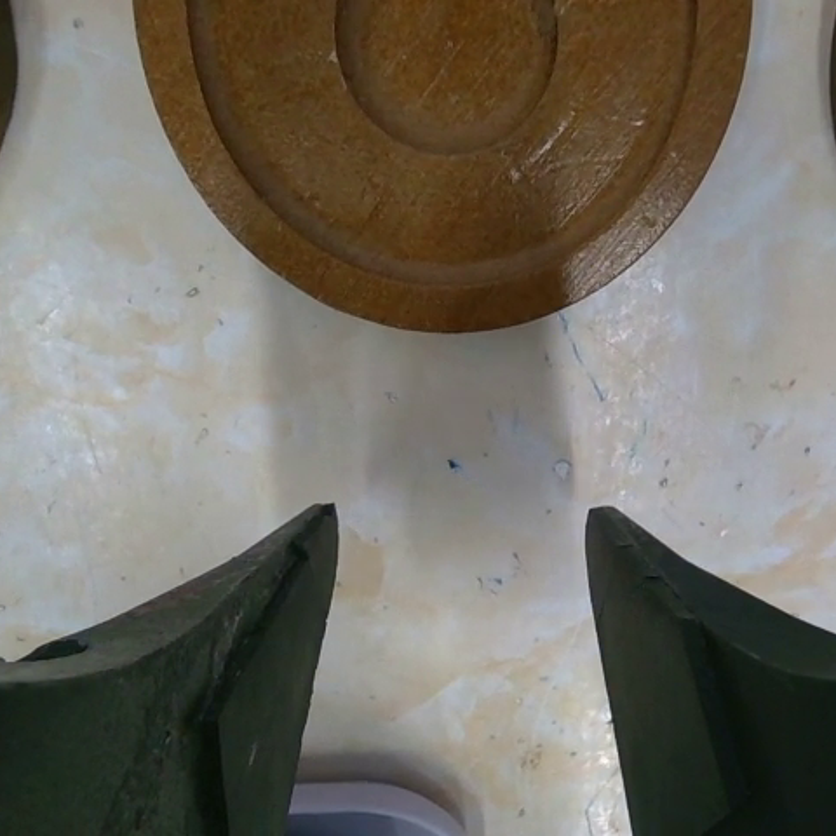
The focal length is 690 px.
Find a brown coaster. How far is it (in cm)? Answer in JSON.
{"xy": [446, 166], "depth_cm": 13.0}
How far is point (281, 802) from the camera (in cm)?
10.5
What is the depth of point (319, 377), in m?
0.153
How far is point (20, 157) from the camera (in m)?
0.134
